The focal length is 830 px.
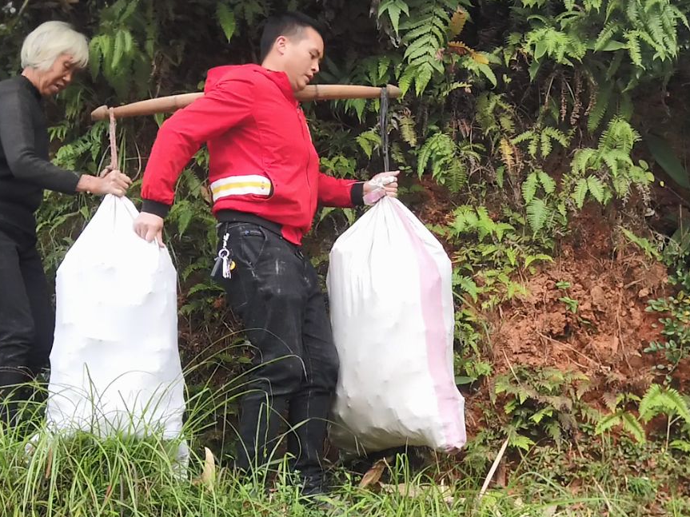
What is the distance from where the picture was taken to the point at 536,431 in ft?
12.3

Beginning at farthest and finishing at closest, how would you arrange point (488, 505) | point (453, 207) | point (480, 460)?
point (453, 207)
point (480, 460)
point (488, 505)

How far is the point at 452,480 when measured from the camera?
3.56 metres

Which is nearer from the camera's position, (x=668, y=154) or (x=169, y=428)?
(x=169, y=428)

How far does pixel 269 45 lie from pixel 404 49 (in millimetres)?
1015

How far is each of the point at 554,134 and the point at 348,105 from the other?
3.42 feet

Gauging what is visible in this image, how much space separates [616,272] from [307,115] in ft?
5.75

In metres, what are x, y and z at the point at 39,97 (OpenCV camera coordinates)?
(-1.33, -0.70, 3.56)

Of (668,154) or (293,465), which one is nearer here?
(293,465)

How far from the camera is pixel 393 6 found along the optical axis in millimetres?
4107

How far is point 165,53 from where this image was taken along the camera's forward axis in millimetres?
4371

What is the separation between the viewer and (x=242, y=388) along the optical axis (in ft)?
12.5

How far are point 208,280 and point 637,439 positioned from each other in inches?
84.3

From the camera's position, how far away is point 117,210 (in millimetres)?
3341

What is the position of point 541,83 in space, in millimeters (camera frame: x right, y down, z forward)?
(1023, -912, 4420)

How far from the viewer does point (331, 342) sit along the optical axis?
133 inches

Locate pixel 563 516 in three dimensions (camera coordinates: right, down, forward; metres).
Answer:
(0.84, 1.00, 3.19)

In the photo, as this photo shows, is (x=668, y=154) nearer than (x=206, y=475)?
No

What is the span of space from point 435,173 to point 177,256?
1.37 meters

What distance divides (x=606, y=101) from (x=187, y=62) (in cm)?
222

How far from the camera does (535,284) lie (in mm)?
4088

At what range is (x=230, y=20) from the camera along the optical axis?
409cm

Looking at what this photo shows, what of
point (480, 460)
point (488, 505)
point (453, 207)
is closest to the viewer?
point (488, 505)
